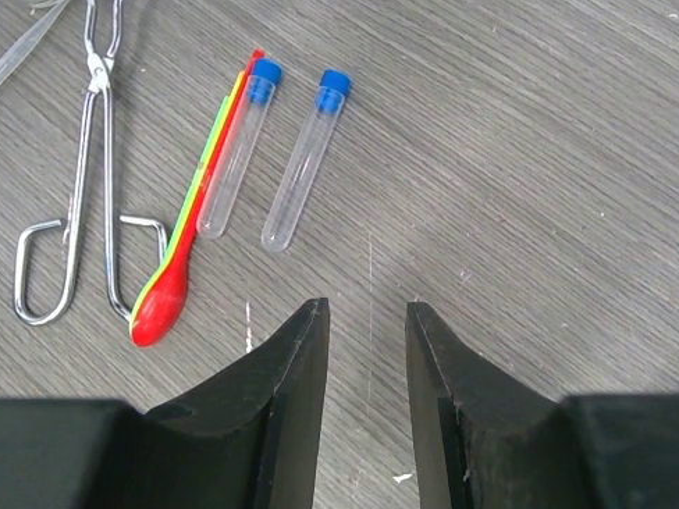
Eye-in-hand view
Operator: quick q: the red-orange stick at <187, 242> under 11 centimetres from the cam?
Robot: No.
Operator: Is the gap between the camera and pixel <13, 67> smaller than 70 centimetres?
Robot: Yes.
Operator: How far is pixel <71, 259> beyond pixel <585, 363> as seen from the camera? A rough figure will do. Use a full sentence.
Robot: The camera's distance to pixel <71, 259> is greater than its distance to pixel <585, 363> by 5 centimetres.
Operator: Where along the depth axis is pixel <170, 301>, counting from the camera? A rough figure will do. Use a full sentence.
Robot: From the viewpoint of this photo, pixel <170, 301> is 24 centimetres away.
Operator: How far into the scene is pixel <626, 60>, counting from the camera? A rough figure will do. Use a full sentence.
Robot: Seen from the camera, pixel <626, 60> lies at a depth of 23 centimetres.
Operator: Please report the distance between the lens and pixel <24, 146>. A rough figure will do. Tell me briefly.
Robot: By my estimate, pixel <24, 146> is 28 centimetres from the camera.
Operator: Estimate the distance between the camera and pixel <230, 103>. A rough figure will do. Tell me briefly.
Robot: Pixel <230, 103> lies at roughly 26 centimetres from the camera.
